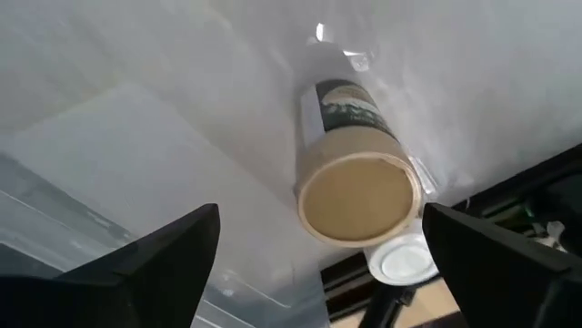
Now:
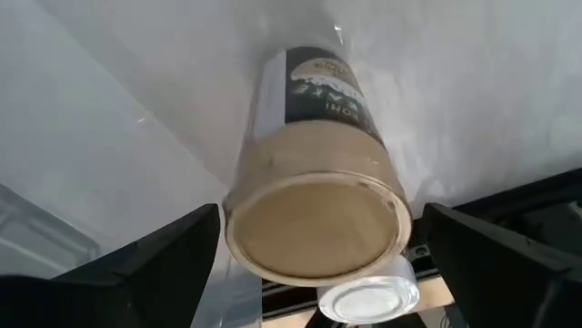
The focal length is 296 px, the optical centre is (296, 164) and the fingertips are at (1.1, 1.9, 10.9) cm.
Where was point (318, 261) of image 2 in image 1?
[361, 223]
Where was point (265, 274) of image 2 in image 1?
[326, 239]
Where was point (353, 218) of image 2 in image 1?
[379, 185]
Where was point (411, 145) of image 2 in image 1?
[430, 143]
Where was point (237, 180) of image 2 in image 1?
[298, 175]
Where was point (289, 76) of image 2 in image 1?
[321, 102]
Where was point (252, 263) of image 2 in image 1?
[317, 231]
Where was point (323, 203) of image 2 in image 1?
[358, 174]
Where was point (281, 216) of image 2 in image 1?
[333, 190]
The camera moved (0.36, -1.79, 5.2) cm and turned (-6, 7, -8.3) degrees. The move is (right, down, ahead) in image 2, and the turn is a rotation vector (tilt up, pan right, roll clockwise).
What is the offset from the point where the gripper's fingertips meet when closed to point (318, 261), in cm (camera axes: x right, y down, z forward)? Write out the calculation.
Match in image 1: (361, 223)
Lens distortion: small
Corrected for the turn = (361, 223) rotated by (6, -7, 8.3) degrees = (317, 197)
Parallax in y = 197 - 261 = -64 px
Pixels from centre = 197 - 164 = 33 px
Depth = (focal length * move down - pixels from centre * move ahead) / parallax = (296 * (-1.79) - 33 * 5.2) / (-64) = (-529.84 - 171.6) / (-64) = -701.44 / (-64) = 11.0 cm
Right of the camera = (x - centre x) * depth / focal length = (318 - 296) * 11.0 / 296 = 0.8 cm
Down from the camera = (y - centre y) * depth / focal length = (261 - 164) * 11.0 / 296 = 3.6 cm
Offset = (right, down, depth) - fingertips = (0.8, 3.6, 11.0) - (1.1, 1.9, 10.9) = (-0.3, 1.7, 0.1) cm
Between the fingers? maybe
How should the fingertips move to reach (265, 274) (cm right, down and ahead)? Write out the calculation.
Match in image 1: (326, 239)
Lens distortion: small
Corrected for the turn = (326, 239) rotated by (6, -7, 8.3) degrees = (281, 208)
Parallax in y = 208 - 274 = -66 px
Pixels from centre = 208 - 164 = 44 px
Depth = (focal length * move down - pixels from centre * move ahead) / parallax = (296 * (-1.79) - 44 * 5.2) / (-66) = (-529.84 - 228.8) / (-66) = -758.64 / (-66) = 11.5 cm
Right of the camera = (x - centre x) * depth / focal length = (265 - 296) * 11.5 / 296 = -1.2 cm
Down from the camera = (y - centre y) * depth / focal length = (274 - 164) * 11.5 / 296 = 4.3 cm
Offset = (right, down, depth) - fingertips = (-1.2, 4.3, 11.5) - (1.1, 1.9, 10.9) = (-2.3, 2.4, 0.6) cm
Between the fingers? no
